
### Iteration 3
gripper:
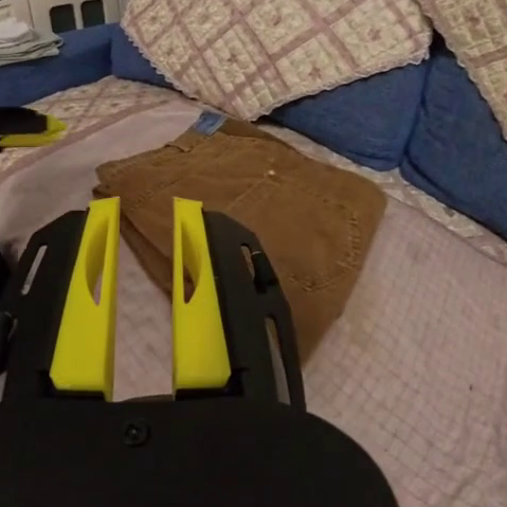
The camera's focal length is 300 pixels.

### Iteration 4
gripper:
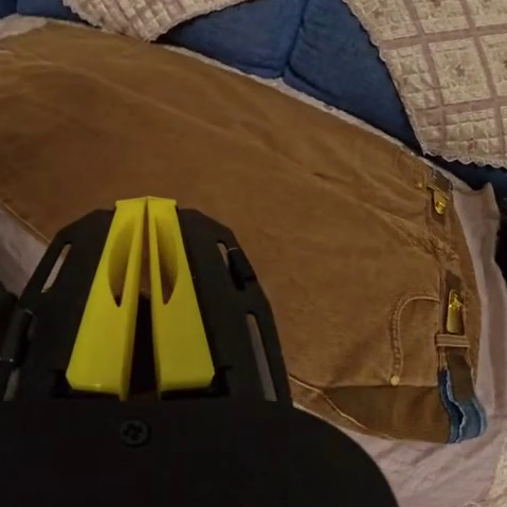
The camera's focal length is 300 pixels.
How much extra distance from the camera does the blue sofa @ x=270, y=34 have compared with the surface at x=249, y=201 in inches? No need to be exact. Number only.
11
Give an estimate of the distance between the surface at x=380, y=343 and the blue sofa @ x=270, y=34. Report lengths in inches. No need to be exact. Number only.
30
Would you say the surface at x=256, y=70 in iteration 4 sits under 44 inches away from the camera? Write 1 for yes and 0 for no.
1
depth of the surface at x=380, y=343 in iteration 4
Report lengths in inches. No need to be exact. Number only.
13
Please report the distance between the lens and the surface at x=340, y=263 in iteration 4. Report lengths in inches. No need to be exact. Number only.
15
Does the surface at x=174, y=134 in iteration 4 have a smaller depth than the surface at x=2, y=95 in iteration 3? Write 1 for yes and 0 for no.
1
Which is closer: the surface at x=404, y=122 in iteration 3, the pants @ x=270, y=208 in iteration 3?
pants @ x=270, y=208 in iteration 3
